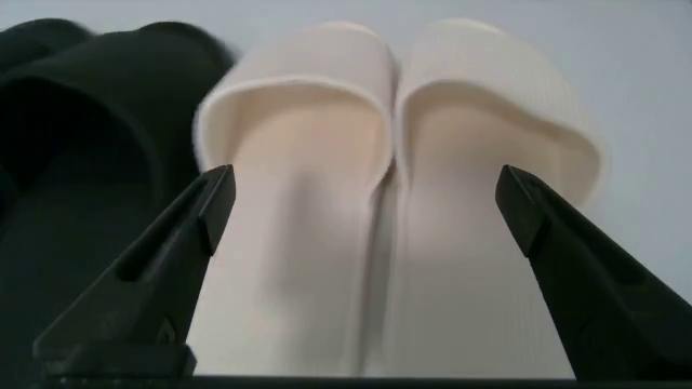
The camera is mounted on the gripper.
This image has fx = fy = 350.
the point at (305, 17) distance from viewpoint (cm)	28.2
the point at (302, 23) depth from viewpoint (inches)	11.1
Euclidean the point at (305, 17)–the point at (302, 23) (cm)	0.5
